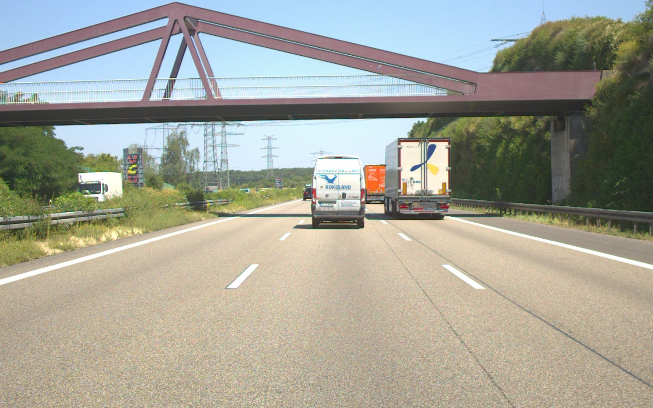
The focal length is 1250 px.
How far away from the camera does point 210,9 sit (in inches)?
2630

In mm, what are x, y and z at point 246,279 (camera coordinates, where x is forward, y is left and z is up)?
(20283, 1300, -1218)

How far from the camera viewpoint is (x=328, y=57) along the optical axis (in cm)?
7382

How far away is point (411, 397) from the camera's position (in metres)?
9.14

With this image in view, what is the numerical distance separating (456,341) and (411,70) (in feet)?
202

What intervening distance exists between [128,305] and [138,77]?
2049 inches

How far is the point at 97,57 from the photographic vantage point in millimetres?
73684

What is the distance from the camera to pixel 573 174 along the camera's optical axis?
229ft

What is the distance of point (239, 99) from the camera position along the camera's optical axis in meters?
66.9

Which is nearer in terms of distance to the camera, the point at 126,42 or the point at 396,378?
the point at 396,378

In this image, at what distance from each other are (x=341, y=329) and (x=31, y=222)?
65.0 feet

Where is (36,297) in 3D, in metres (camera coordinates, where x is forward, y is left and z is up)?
(17.27, 4.00, -1.28)

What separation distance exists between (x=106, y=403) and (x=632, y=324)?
285 inches

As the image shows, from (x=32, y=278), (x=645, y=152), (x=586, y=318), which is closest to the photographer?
(x=586, y=318)

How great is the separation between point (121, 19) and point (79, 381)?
58736 mm

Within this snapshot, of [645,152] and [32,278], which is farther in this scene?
[645,152]

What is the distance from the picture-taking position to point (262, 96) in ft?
220

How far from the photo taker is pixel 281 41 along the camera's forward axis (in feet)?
241

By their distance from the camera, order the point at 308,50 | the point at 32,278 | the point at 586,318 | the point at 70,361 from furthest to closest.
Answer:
the point at 308,50 → the point at 32,278 → the point at 586,318 → the point at 70,361

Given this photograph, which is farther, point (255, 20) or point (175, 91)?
point (175, 91)

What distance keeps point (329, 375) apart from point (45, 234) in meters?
24.5

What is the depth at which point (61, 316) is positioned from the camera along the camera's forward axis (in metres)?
14.7

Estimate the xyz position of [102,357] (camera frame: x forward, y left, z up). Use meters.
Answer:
(11.25, 2.01, -1.37)
